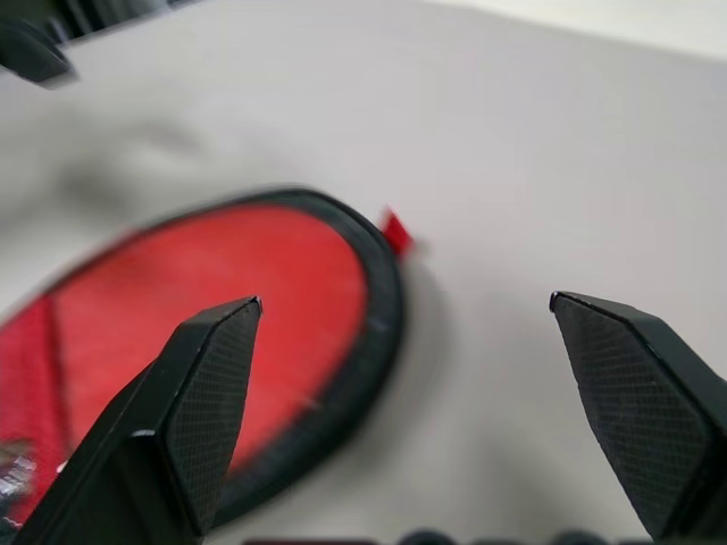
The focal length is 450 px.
- From this vantage point, how far off is point [615, 368]?
- Approximately 78 mm
- Which would the camera see as farther away: point [331, 393] or point [273, 212]?
- Point [273, 212]
- Give me the depth of point [340, 214].
- Approximately 246 mm
- In terms of depth, which comes first from the camera: point [353, 409] or point [378, 307]?
- Point [353, 409]
- Tell me the distance from the viewpoint to point [699, 525].
- Approximately 62 mm
